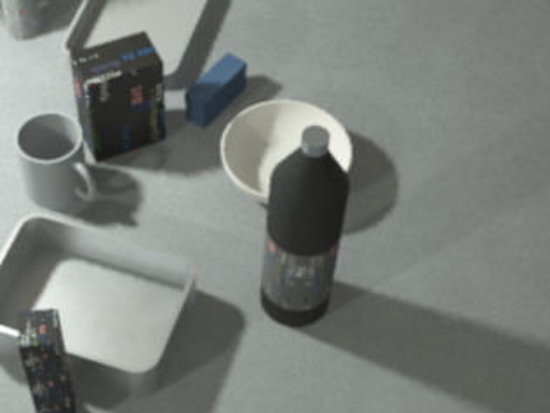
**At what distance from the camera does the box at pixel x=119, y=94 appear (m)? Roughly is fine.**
1.4 meters

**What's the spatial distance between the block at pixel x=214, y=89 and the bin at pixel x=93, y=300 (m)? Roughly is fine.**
0.4 meters

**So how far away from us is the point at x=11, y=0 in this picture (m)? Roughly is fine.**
1.6 meters

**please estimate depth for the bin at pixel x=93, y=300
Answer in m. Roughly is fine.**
1.4 meters

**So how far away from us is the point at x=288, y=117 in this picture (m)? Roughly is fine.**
1.5 meters

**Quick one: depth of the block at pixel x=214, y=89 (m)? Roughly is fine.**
1.5 meters

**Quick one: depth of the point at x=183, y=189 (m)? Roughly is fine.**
1.5 meters

